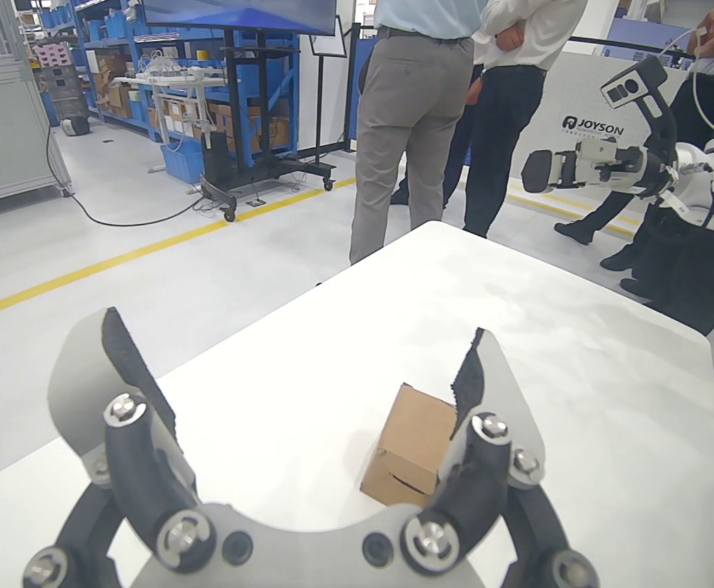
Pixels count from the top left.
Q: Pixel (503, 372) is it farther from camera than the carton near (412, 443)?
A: No.
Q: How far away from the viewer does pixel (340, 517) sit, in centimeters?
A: 28.6
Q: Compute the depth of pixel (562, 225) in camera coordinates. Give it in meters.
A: 2.523
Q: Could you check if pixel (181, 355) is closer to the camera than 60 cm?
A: No.
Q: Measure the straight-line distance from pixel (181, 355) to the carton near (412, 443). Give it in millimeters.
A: 1141
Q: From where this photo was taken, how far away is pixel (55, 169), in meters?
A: 2.219
